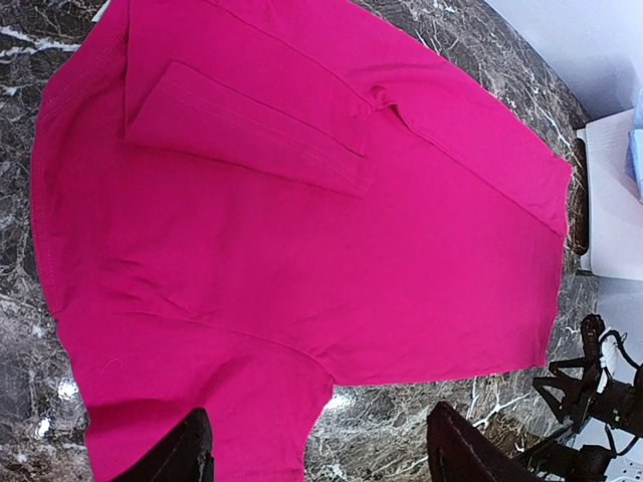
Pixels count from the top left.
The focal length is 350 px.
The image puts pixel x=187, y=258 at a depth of 21.2 centimeters.
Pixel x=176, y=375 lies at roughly 20.7 centimeters from the camera.
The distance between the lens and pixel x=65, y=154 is 17.2 centimeters.
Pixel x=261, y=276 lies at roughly 23.5 centimeters from the camera.
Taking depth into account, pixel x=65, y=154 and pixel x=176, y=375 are 16.1 centimeters apart.
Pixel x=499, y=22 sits 40.8 centimeters from the camera.
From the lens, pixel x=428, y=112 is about 30.8 centimeters away.
